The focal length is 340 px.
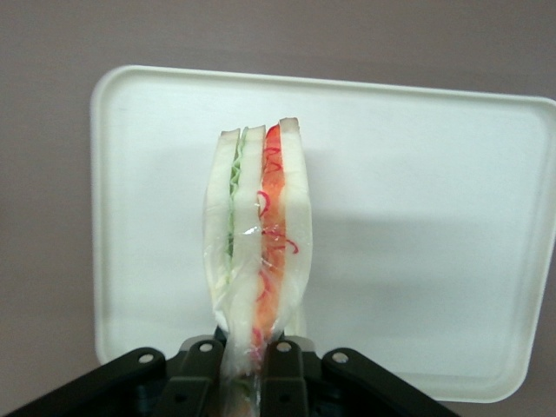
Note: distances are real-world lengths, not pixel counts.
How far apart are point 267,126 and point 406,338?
22.4 cm

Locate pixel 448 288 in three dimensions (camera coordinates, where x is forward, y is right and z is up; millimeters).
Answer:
(296, 149, -67)

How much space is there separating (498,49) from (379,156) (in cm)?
12.4

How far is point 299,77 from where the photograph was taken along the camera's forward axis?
266 millimetres

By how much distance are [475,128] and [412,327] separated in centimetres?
17.9

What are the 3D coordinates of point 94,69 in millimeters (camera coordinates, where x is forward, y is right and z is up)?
(267, -148, 115)

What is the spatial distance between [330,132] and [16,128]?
0.26 m

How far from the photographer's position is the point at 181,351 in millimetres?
120

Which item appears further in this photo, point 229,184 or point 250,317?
point 229,184

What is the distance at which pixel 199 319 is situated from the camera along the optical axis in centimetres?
29.9

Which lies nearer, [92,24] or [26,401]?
[92,24]

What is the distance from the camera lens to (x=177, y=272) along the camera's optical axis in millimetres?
292

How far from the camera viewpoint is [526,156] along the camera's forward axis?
27.8 centimetres

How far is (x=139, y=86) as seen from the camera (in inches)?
10.49

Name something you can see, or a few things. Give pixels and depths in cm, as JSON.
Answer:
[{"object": "sandwich", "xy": [259, 278], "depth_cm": 13.2}]

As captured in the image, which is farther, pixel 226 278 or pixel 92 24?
pixel 92 24

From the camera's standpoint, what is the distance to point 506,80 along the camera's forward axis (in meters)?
0.27

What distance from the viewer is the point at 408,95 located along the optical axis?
0.27 m
